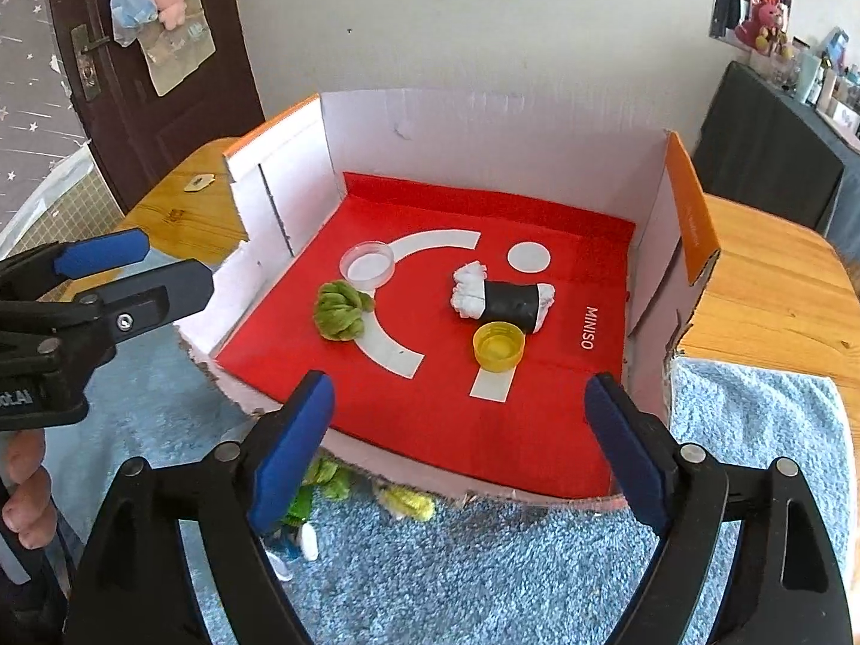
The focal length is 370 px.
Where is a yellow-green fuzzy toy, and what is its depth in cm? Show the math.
Position in the image: (339, 306)
Edge pixels: (328, 339), (351, 286)
Apparent size = sqrt((351 - 328)**2 + (339 - 286)**2) = 58 px
Real size ~ 3.7 cm
Distance from the camera = focal length * real size / apparent size = 370 * 3.7 / 58 = 23.6 cm
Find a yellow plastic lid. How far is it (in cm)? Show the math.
Position in the image: (498, 342)
Edge pixels: (473, 347), (524, 347)
Apparent size = 524 - 473 = 51 px
Real size ~ 3.1 cm
Distance from the camera = focal length * real size / apparent size = 370 * 3.1 / 51 = 22.5 cm
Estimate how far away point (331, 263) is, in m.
0.282
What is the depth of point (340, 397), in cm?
20.1
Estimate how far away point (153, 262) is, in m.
0.299
